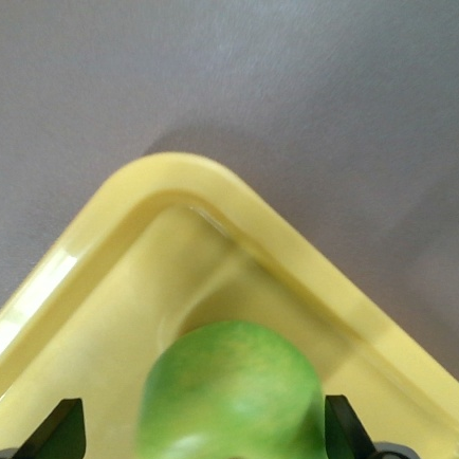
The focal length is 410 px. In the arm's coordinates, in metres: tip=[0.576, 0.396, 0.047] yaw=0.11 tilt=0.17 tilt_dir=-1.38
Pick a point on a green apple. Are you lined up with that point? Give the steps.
Green apple: pixel (231, 434)
Spot straight below the gripper: (204, 404)
Gap right in the picture ≈ 0.010 m
Gap up in the picture ≈ 0.005 m, after correcting for the viewing angle (in raw pixels, the point is below the landing spot)
Picture right, in the arm's axes = (cos(yaw), sin(yaw)) = (cos(0.11), sin(0.11)) = (0.994, 0.110)
Picture up, in the arm's axes = (-sin(yaw), cos(yaw)) = (-0.110, 0.994)
Move = gap right × picture right + gap up × picture up = 0.010 × (0.994, 0.110) + 0.005 × (-0.110, 0.994) = (0.009, 0.006) m
Target = tip + move = (0.576, 0.396) + (0.009, 0.006) = (0.585, 0.402) m
Distance to move = √(0.009² + 0.006²) = 0.011 m
Lined up (within 0.02 m)? 0.011 < 0.02, so yes
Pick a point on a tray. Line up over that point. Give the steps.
Tray: pixel (173, 249)
Spot straight below the gripper: (204, 404)
Gap right in the picture ≈ -0.014 m
Gap up in the picture ≈ 0.054 m
Picture right, in the arm's axes = (cos(yaw), sin(yaw)) = (cos(0.11), sin(0.11)) = (0.994, 0.110)
Picture up, in the arm's axes = (-sin(yaw), cos(yaw)) = (-0.110, 0.994)
Move = gap right × picture right + gap up × picture up = -0.014 × (0.994, 0.110) + 0.054 × (-0.110, 0.994) = (-0.020, 0.052) m
Target = tip + move = (0.576, 0.396) + (-0.020, 0.052) = (0.556, 0.448) m
Distance to move = √((-0.020)² + 0.052²) = 0.056 m
Lined up to begin with (within 0.02 m)? 0.056 ≥ 0.02, so no
